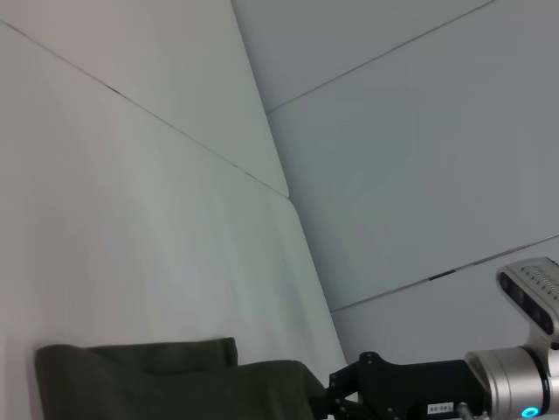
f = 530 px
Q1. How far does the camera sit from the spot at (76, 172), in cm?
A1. 38.6 cm

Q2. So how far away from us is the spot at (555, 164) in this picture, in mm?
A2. 778 mm

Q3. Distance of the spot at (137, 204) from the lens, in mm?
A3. 446 mm

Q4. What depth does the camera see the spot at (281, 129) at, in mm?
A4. 962 mm

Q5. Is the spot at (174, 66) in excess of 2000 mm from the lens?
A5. No

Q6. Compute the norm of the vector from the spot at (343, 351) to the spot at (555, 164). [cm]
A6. 42.5 cm

